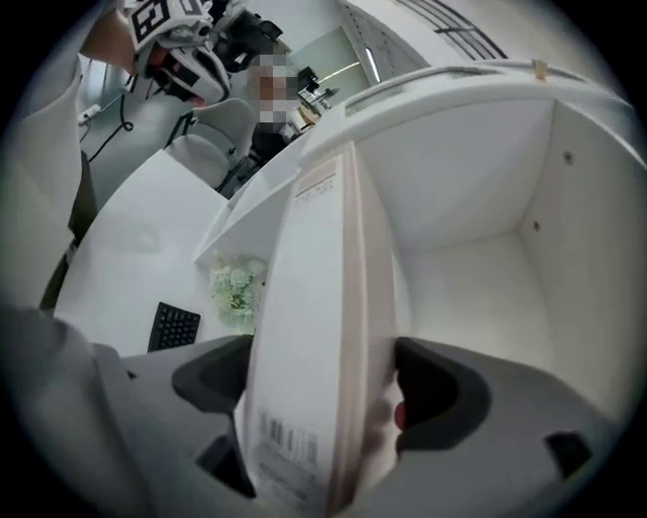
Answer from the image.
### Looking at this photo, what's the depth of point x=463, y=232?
roughly 191 mm

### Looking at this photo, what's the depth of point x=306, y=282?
roughly 88 mm

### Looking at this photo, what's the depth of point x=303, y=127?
roughly 1719 mm

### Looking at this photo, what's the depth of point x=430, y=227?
roughly 196 mm

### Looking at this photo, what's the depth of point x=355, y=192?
roughly 84 mm

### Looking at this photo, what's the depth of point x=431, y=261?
roughly 241 mm

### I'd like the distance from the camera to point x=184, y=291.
roughly 376 mm

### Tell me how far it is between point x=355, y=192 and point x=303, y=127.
roughly 2440 mm

